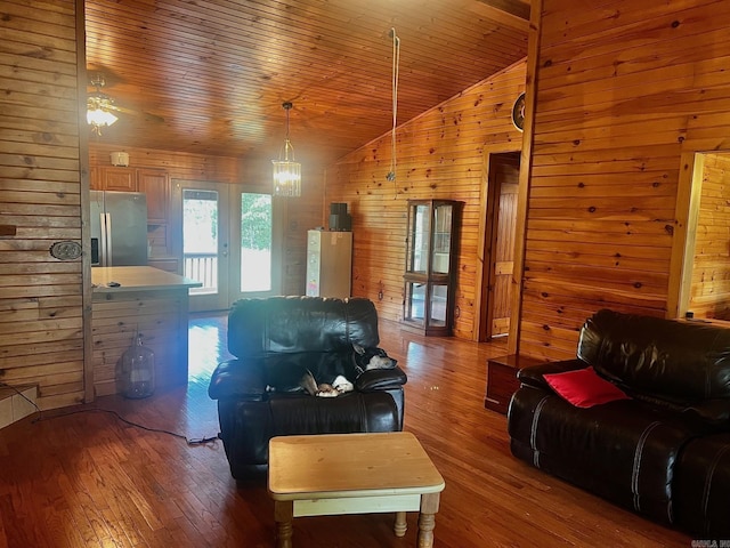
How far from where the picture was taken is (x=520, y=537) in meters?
2.24

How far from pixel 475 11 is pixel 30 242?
3.89m

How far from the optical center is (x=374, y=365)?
9.91 ft

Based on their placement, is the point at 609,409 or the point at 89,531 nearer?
the point at 89,531

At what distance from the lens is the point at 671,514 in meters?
2.30

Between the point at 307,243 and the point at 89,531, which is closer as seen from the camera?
the point at 89,531

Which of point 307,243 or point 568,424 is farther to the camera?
point 307,243

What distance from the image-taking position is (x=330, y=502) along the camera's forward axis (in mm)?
1815

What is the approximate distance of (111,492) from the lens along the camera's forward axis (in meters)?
2.48

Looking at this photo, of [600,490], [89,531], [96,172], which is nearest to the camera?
[89,531]

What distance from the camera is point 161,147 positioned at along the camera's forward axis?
6762 millimetres

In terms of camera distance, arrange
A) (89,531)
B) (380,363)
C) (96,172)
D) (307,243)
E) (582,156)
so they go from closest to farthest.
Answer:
(89,531), (380,363), (582,156), (96,172), (307,243)

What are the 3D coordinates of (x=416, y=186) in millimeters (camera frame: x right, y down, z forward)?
(697, -1172, 6680)

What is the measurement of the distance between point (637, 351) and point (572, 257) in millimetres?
955

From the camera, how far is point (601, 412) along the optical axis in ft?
8.49

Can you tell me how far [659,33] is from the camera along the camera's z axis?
123 inches

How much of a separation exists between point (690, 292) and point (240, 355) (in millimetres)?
2929

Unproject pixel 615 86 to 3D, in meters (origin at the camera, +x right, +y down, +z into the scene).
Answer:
(1.70, -1.27, 3.37)

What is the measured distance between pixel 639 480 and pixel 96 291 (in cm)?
365

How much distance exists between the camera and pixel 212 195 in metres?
7.37

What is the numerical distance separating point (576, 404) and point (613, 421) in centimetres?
21

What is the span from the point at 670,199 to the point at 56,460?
3.98 m

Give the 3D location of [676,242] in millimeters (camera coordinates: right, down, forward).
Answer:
(1948, -196, 3105)
